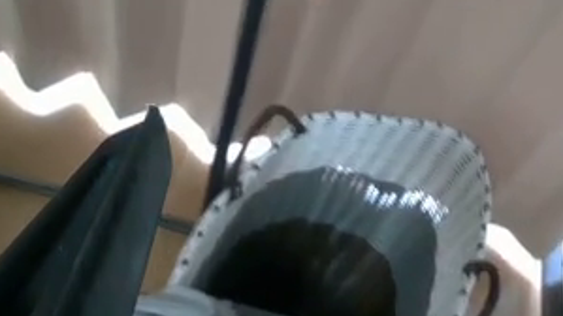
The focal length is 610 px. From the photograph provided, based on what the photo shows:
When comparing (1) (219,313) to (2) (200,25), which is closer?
(1) (219,313)

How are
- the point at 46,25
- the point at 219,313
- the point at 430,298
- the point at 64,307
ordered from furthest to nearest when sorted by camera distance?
the point at 46,25, the point at 430,298, the point at 219,313, the point at 64,307

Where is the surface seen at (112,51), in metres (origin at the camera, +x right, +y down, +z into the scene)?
(-0.285, -0.182, 1.099)

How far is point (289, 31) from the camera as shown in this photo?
0.999 meters

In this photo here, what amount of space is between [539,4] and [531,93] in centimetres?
16.5

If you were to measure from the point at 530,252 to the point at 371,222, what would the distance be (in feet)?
1.465

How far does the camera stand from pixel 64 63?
114.6 centimetres

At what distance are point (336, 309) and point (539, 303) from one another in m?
0.441

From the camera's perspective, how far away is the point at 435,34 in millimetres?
945

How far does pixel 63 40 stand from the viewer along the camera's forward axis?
1100 mm

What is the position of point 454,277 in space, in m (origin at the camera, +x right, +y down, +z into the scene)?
(0.225, 0.154, 0.771)

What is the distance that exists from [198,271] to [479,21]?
55.0cm

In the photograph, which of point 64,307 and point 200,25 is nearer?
point 64,307

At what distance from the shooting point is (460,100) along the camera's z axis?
1021 mm

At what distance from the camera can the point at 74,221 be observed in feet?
0.480

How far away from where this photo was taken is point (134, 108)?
4.080 feet

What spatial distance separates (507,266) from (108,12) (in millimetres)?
901

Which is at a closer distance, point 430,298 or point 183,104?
point 430,298

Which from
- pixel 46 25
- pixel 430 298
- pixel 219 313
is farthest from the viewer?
pixel 46 25

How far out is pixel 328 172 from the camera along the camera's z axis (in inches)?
37.38

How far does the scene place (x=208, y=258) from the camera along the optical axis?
2.588 feet

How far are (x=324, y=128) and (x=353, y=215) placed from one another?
23.7 cm

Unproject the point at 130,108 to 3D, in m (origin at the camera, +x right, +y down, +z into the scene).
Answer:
(-0.285, -0.096, 1.235)
